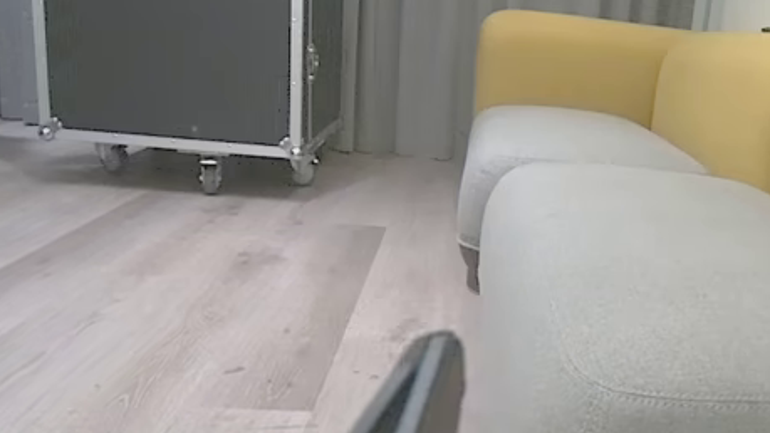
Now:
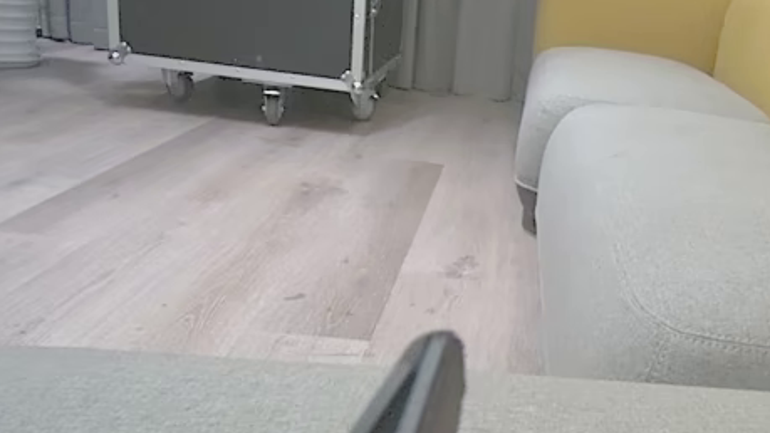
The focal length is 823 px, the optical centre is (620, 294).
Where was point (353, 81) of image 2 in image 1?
[291, 147]
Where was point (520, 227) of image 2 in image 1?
[464, 287]
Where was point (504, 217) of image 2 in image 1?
[447, 277]
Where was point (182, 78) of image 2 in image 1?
[115, 151]
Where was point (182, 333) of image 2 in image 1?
[117, 413]
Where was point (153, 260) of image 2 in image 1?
[87, 340]
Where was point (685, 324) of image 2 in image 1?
[618, 383]
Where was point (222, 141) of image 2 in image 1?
[158, 213]
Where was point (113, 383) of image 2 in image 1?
out of view
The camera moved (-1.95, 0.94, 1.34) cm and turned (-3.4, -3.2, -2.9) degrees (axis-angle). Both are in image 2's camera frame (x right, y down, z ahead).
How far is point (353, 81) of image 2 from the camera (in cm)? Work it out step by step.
Same point in image 1: (291, 147)
Lens distortion: small
Without the rotation = (291, 147) rotated by (3.4, 3.2, 2.9) degrees = (348, 84)
Parallax in x = 348 - 353 = -5 px, too small to triangulate
Depth: about 245.1 cm
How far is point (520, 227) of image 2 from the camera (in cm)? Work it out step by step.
Same point in image 1: (464, 287)
Lens distortion: small
Without the rotation = (464, 287) rotated by (3.4, 3.2, 2.9) degrees = (513, 232)
Parallax in x = 513 - 520 = -7 px, too small to triangulate
Depth: about 192.5 cm
